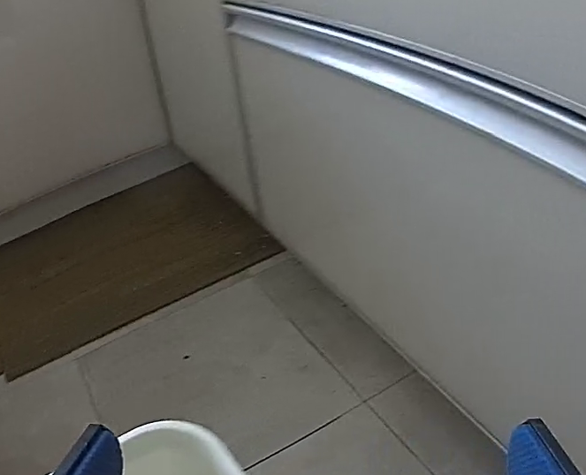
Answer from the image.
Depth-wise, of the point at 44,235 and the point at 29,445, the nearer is the point at 29,445.
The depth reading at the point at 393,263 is 51 cm.
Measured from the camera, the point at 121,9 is 89 cm away.
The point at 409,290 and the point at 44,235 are 79 cm apart.
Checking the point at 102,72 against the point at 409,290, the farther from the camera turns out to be the point at 102,72.
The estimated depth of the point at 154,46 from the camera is 94 cm.
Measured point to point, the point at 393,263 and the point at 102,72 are 70 cm apart.
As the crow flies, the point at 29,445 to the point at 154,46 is 71 cm.
